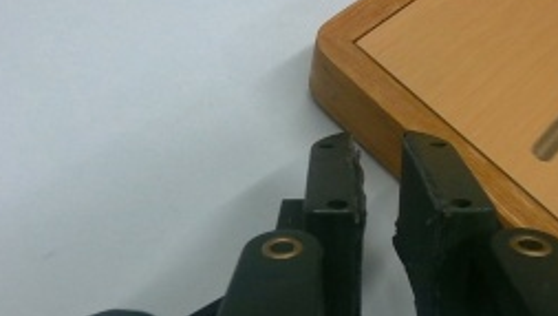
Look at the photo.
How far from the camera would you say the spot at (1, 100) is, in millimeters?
The camera is 137 millimeters from the spot at (1, 100).
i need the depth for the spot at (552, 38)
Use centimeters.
Estimated at 13.1 centimeters.
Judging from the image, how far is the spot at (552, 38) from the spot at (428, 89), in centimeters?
About 4.8 centimeters.
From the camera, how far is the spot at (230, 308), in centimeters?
6.2 centimeters from the camera.
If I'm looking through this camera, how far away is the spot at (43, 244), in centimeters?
Maybe 11.9 centimeters.
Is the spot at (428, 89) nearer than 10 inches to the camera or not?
Yep
